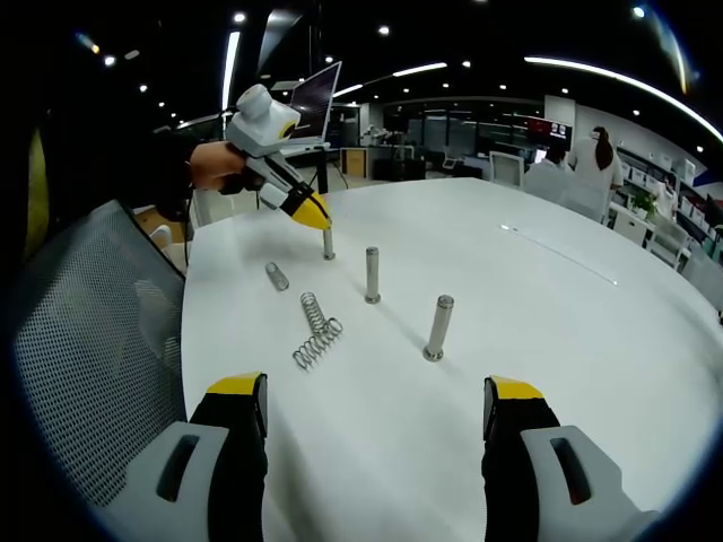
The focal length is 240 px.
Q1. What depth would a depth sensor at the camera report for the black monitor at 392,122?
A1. 4.829 m

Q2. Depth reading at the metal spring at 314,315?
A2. 0.227 m

